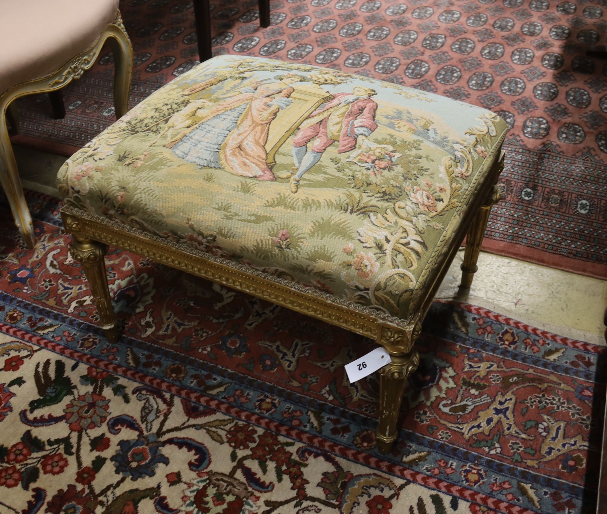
Question: How far does the camera sit from the auction lot tag?
Answer: 1.47 metres

Question: How long is the upholstered stool top at pixel (292, 174), measured along its longest visible side?
Answer: 0.67 metres

Question: Find the depth of the upholstered stool top at pixel (292, 174).
Answer: 1.50 metres

Question: Does the auction lot tag measure wider than 0.01 metres across? (yes/no)
Answer: Yes

